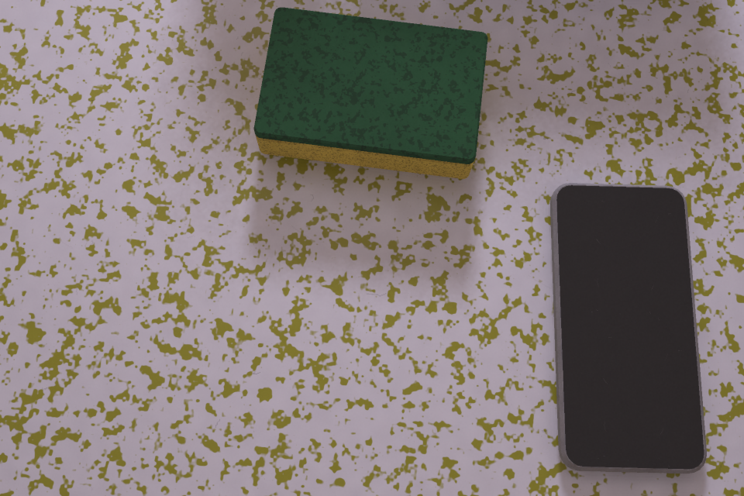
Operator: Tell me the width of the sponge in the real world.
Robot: Approximately 3.1 inches.
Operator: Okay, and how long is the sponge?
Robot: Approximately 4.4 inches.
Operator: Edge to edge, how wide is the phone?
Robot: Approximately 2.8 inches.
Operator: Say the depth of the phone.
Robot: Approximately 16.9 inches.
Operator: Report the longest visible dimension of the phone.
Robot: Approximately 5.8 inches.
